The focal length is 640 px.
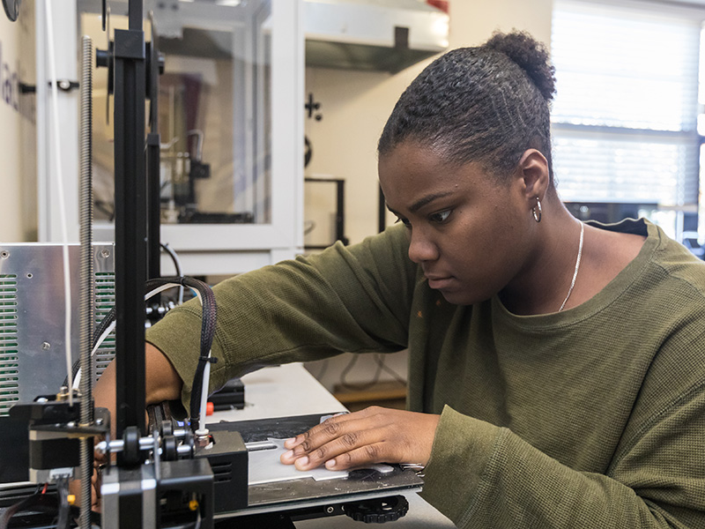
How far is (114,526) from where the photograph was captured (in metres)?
0.41

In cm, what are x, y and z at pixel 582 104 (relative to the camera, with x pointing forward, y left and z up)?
(303, -109, 76)

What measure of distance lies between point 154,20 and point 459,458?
56.0 inches

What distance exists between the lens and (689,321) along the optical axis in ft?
2.38

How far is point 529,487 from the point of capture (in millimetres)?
645

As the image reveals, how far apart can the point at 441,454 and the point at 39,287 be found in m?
0.60

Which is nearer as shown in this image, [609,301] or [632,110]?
[609,301]

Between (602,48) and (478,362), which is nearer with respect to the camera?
(478,362)

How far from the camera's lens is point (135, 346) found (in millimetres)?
458

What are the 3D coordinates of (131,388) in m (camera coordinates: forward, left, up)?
(0.46, 0.16, -0.09)

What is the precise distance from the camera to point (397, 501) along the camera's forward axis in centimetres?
61

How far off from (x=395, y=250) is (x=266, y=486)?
1.98 ft

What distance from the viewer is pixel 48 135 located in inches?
56.6

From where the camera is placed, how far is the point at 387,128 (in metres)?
0.86

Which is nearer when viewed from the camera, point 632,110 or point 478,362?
point 478,362

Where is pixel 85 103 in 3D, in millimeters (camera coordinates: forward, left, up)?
(457, 191, 115)

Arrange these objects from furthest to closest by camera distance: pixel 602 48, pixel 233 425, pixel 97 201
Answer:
pixel 602 48 > pixel 97 201 > pixel 233 425

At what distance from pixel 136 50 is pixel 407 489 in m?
0.44

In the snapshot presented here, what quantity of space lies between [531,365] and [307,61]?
1.86 meters

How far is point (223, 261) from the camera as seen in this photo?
1.62m

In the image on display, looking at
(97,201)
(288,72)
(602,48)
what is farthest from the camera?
(602,48)

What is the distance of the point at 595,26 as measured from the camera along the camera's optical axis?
3.03 m

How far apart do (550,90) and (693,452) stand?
518 mm
